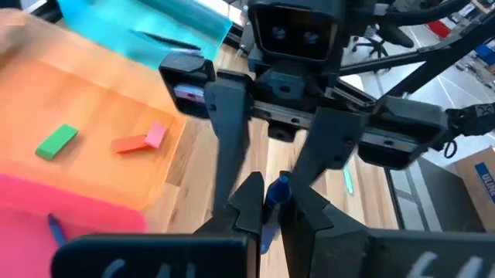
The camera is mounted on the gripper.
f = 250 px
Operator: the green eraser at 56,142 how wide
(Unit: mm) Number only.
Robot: 24
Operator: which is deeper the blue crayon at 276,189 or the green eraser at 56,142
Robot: green eraser
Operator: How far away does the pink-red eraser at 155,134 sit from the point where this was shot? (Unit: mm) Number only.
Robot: 364
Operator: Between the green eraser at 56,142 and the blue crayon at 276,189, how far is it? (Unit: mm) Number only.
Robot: 321
